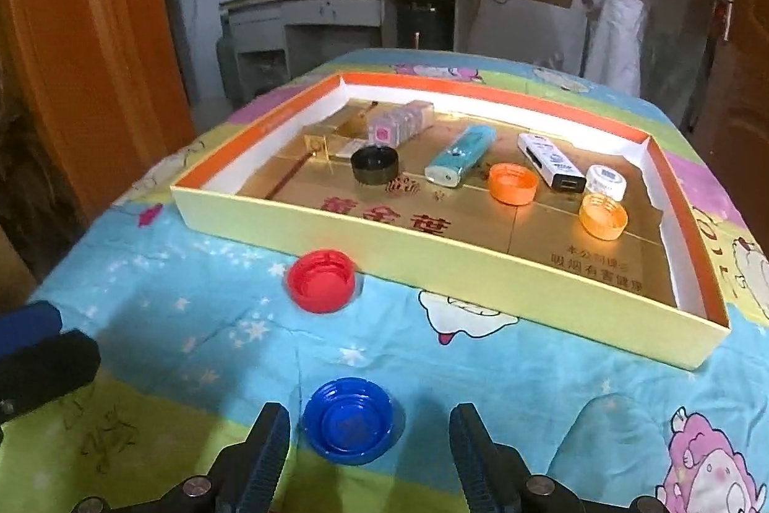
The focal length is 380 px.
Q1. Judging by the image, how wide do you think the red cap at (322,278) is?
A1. ~3.2cm

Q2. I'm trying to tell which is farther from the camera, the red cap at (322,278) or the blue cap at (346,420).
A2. the red cap

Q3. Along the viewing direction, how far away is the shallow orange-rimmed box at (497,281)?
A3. ~15.0cm

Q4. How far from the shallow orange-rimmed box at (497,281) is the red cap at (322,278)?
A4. ~7.7cm

